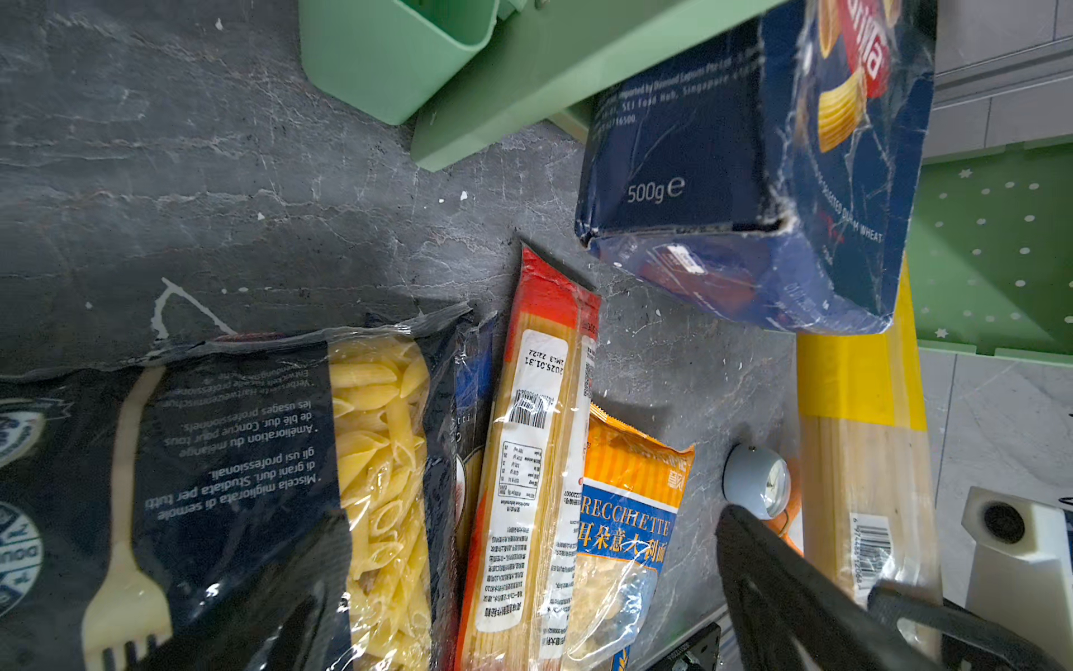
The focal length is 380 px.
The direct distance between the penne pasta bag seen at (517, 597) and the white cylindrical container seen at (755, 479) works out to 0.389 meters.
